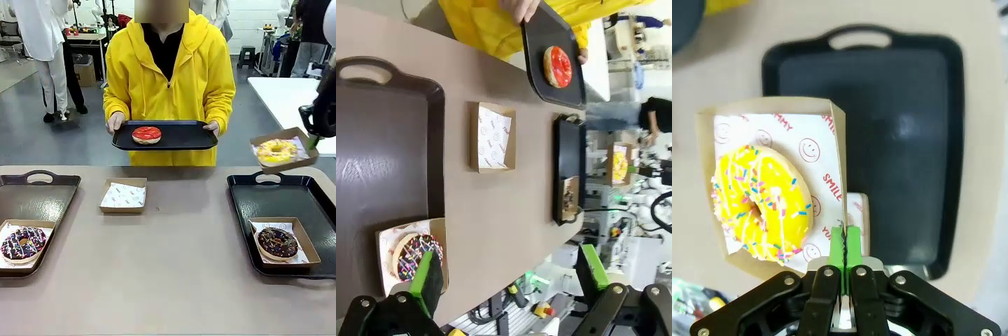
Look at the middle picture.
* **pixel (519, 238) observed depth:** 68.7 cm
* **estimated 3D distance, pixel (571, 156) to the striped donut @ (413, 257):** 73.8 cm
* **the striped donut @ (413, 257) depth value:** 36.1 cm
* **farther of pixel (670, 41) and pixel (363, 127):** pixel (670, 41)
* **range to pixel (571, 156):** 95.3 cm
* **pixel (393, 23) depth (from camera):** 34.6 cm
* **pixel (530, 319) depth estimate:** 109.7 cm
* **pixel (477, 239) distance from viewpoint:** 54.6 cm
